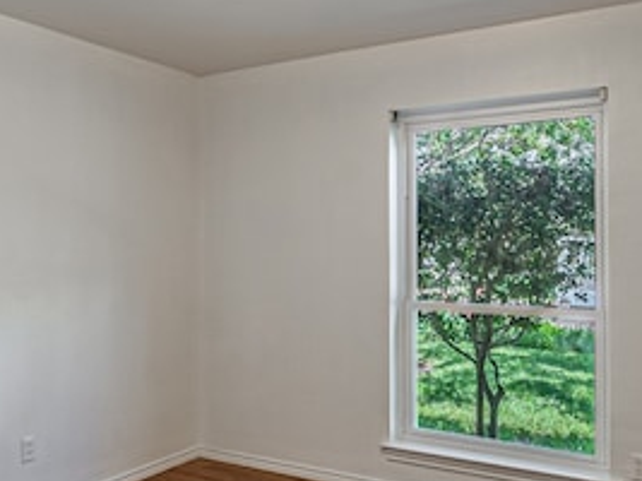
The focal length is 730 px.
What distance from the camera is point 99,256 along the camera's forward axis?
3.98 meters

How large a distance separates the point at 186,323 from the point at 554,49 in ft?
8.75

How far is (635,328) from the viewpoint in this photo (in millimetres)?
3357

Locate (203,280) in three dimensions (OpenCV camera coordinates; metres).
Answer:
(-0.77, 0.26, 4.69)

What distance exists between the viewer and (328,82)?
13.8 feet

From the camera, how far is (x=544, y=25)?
3.57 metres

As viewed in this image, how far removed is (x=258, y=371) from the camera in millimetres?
4448

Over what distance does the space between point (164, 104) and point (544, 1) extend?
2263 mm

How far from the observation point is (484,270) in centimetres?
386

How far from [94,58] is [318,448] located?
253 centimetres

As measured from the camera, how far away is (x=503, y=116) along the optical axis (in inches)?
150

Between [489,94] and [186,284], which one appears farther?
[186,284]

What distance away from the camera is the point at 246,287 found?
450cm

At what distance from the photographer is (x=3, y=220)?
3.45 meters

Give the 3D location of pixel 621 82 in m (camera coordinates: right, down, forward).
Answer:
(1.37, -0.72, 3.40)

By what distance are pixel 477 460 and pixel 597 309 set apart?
3.21 feet

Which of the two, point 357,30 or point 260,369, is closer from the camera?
point 357,30

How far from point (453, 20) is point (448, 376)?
1.85 meters

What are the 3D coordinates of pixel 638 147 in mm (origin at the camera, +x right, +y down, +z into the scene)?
(1438, -415, 3370)

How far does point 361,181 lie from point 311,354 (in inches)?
41.4

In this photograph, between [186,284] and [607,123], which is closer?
[607,123]
